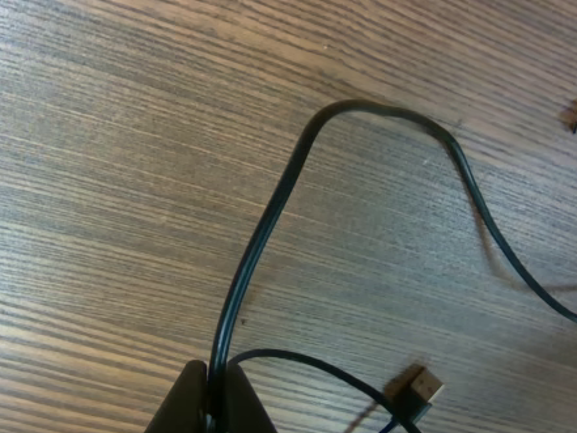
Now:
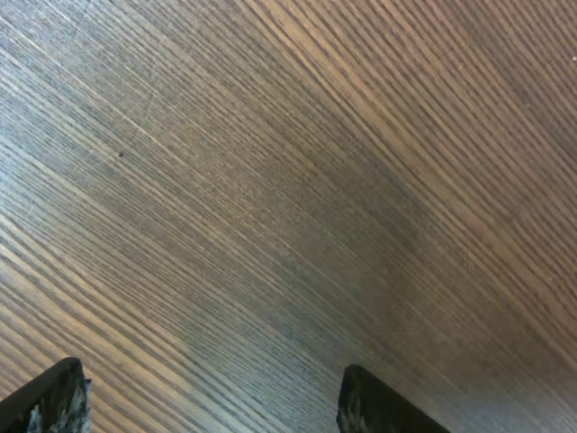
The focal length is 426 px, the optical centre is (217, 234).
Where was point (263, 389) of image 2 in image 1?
[103, 305]
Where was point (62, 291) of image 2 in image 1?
out of view
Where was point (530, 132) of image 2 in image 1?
out of view
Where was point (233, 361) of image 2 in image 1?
[53, 289]
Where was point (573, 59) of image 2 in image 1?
out of view
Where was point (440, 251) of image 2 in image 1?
[182, 71]
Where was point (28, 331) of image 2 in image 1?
out of view
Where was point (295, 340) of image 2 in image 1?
[98, 239]
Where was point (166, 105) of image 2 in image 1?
out of view
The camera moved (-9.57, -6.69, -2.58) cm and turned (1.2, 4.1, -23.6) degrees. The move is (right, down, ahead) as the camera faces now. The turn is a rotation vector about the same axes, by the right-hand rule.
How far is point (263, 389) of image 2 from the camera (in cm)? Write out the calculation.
Match in image 1: (103, 305)
Lens distortion: small
Corrected for the turn = (103, 305) rotated by (-1.2, -4.1, 23.6) degrees = (49, 256)
Disparity in x = 49 - 263 = -214 px
Pixels from centre = 49 - 217 = -168 px
Depth = (focal length * move right - pixels from centre * move ahead) / disparity = (426 * (-9.57) - (-168) * (-2.58)) / (-214) = (-4076.82 - 433.44) / (-214) = -4510.26 / (-214) = 21.1 cm
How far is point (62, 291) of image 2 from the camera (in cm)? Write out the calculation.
Match in image 1: out of view, so can't triangulate
Estimated depth: about 18.9 cm
